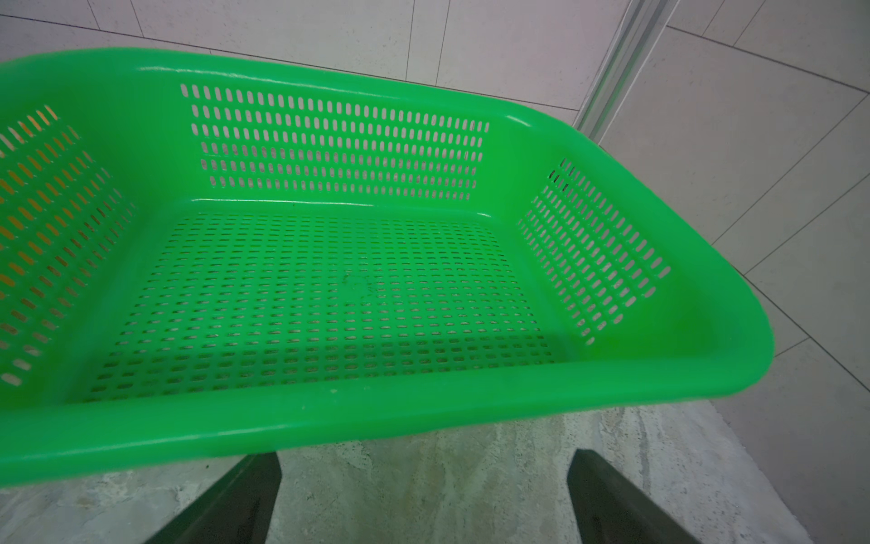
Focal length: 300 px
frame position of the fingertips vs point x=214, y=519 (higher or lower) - Higher
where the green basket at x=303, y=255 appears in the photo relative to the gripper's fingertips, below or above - Above
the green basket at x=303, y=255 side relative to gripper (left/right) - Left
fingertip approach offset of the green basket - 17.0 cm
